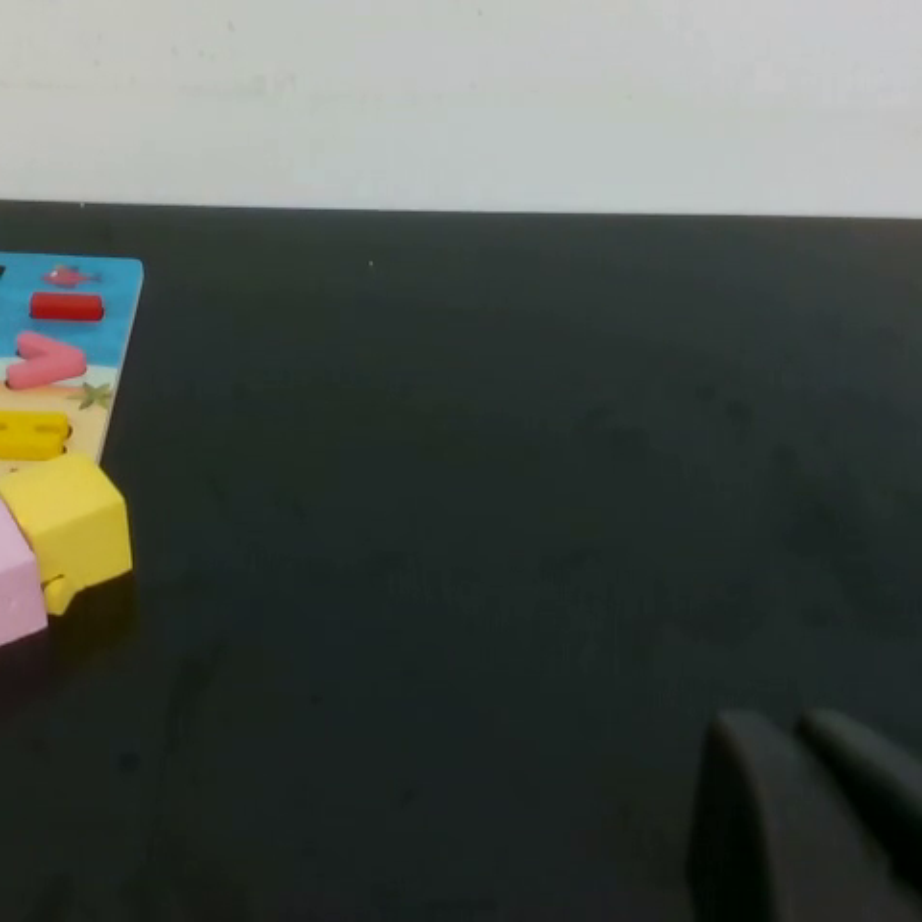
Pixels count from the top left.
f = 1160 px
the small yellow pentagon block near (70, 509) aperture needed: 3.4 centimetres.
